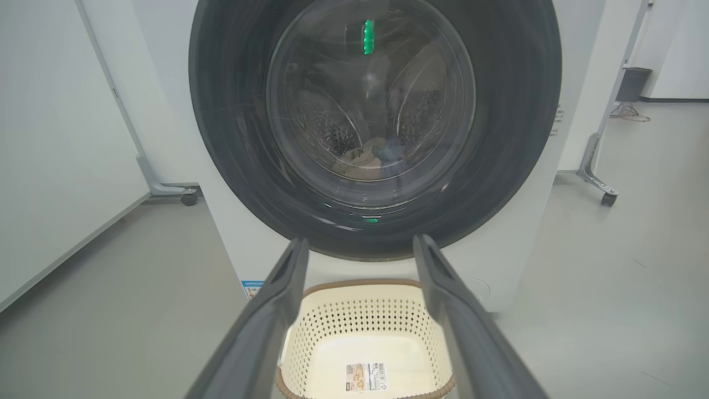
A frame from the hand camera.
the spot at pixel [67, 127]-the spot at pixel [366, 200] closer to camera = spot at pixel [366, 200]
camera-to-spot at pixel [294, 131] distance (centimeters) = 44.2
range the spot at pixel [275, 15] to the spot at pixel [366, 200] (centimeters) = 29.8
